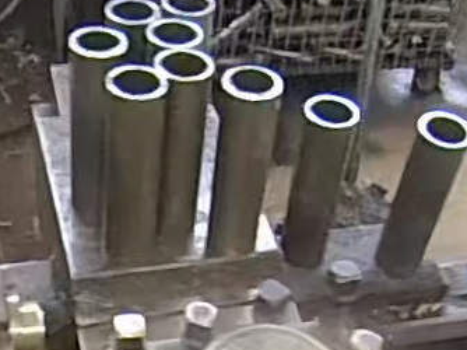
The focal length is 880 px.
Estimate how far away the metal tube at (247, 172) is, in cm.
71.2
